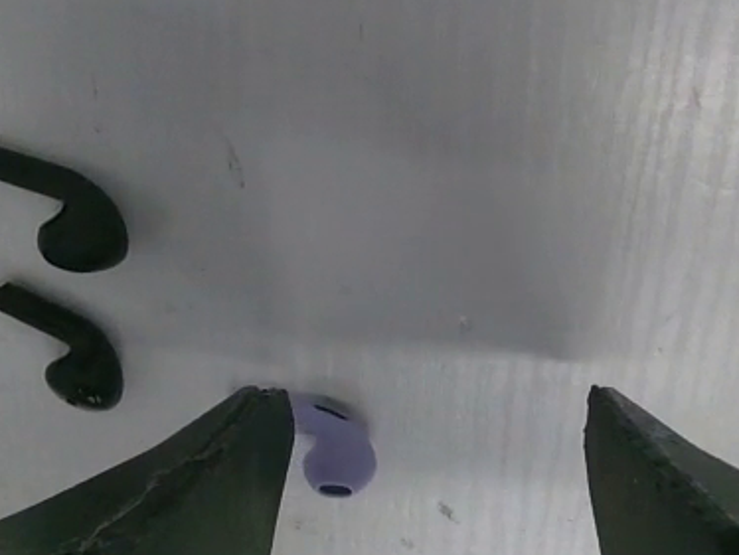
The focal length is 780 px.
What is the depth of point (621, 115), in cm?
14.0
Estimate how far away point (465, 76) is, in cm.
13.8
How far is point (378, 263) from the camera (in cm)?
15.3
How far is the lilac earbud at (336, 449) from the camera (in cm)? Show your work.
True size ≈ 2.1 cm
Edges: (327, 399), (346, 496)
Apparent size = √((346 − 327)² + (496 − 399)²) = 99 px
Depth = focal length × true size ÷ apparent size = 780 × 2.1 ÷ 99 = 16.5 cm
